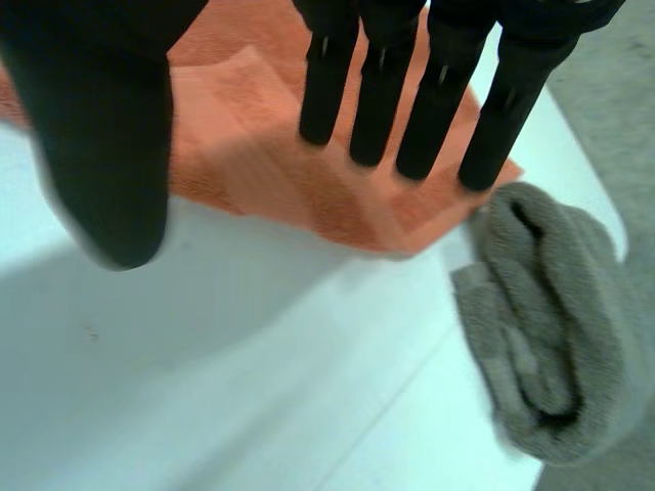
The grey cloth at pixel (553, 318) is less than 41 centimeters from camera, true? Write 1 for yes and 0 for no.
1
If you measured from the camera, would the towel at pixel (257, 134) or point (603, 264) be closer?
towel at pixel (257, 134)
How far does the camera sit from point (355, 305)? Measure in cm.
24.5
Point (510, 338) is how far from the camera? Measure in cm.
28.6
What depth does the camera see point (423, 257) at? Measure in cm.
29.4
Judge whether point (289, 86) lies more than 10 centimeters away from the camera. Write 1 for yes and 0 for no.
1
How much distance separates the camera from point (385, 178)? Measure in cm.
29.8
